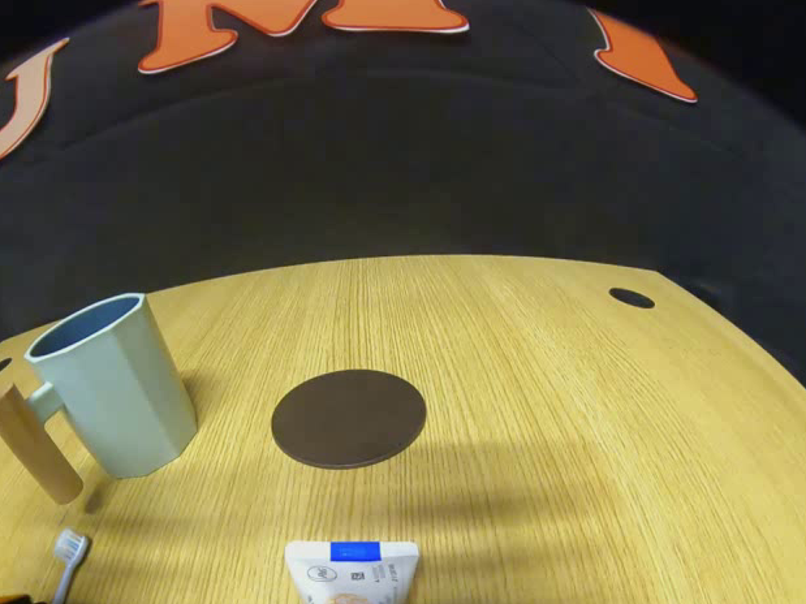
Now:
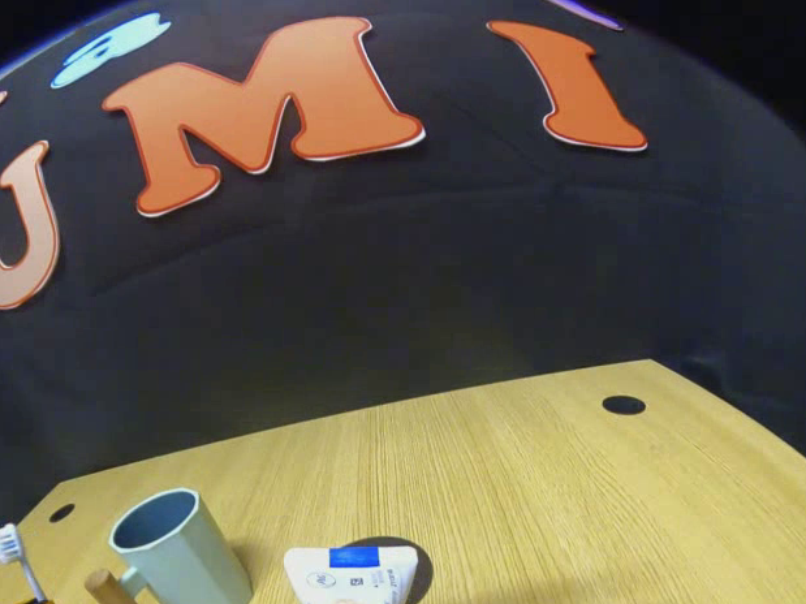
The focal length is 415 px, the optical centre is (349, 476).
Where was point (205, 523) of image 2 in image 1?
[147, 328]
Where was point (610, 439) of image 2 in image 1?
[619, 321]
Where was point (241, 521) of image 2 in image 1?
[193, 353]
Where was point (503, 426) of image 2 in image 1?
[503, 289]
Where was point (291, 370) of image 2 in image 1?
[270, 214]
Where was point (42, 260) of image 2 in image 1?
[21, 127]
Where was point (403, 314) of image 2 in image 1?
[406, 169]
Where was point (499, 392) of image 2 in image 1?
[498, 263]
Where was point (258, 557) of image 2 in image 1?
[209, 390]
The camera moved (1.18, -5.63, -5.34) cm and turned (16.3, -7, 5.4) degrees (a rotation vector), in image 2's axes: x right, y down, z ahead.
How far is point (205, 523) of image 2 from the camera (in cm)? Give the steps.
In image 1: (147, 328)
Lens distortion: too large to triangulate
Depth by eye ≈ 26.0 cm
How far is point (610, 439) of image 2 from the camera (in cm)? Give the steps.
In image 1: (619, 321)
Lens distortion: too large to triangulate
Depth by eye ≈ 35.0 cm
